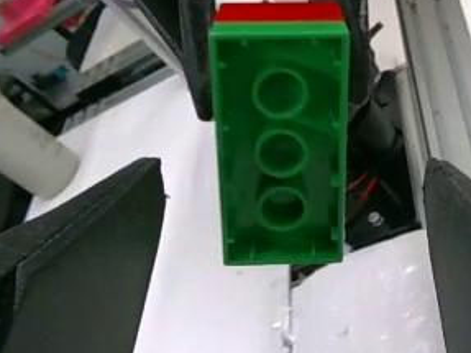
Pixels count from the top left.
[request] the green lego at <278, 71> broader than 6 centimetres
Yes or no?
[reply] no
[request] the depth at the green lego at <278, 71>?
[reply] 14.7 centimetres
